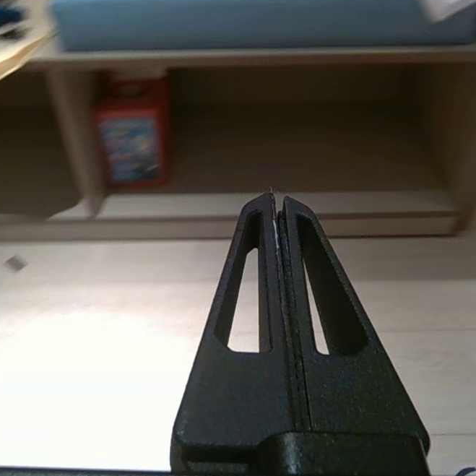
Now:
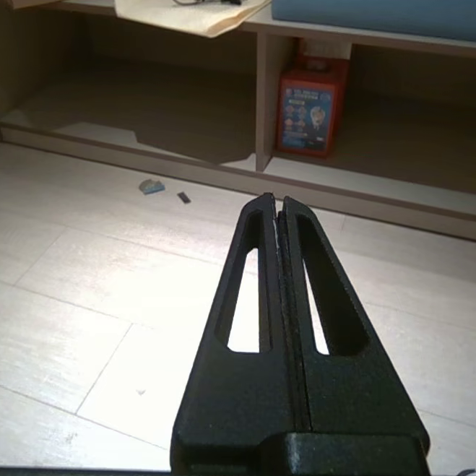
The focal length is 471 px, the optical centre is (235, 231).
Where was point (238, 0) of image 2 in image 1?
[19, 33]
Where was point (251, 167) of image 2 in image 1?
[85, 213]
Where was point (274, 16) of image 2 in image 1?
[66, 47]
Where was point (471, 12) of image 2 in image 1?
[266, 20]
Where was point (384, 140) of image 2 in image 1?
[220, 153]
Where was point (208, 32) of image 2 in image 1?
out of view
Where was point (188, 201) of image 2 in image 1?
[21, 266]
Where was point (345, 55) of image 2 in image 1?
[159, 73]
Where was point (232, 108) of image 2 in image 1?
[52, 148]
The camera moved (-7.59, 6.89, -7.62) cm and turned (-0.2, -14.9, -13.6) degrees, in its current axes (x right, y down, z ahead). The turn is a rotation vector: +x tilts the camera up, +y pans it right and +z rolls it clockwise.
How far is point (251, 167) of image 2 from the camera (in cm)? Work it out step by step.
In image 1: (85, 213)
Lens distortion: small
With the camera's turn undone = (85, 213) rotated by (0.2, 14.9, 13.6) degrees = (219, 193)
Shift in x = 219 − 251 = -32 px
Pixels from centre = 219 − 235 = -16 px
Depth = (focal length × move right − pixels from centre × move ahead) / shift = (471 × (-7.59) − (-16) × (-7.62)) / (-32) = (-3574.89 − 121.92) / (-32) = -3696.81 / (-32) = 115.5 cm
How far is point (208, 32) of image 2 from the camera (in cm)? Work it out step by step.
In image 1: out of view, so can't triangulate
Depth ≈ 88.7 cm
